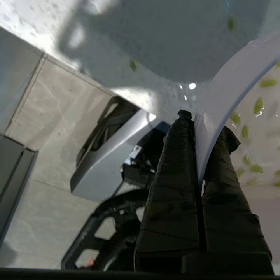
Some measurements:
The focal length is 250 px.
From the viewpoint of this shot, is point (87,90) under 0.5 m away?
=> no
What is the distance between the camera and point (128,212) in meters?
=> 0.246
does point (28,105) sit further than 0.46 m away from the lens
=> yes
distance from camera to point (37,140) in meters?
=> 1.243
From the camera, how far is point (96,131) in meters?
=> 1.230
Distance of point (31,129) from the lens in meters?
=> 1.205
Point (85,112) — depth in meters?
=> 1.179
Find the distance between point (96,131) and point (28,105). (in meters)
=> 0.306
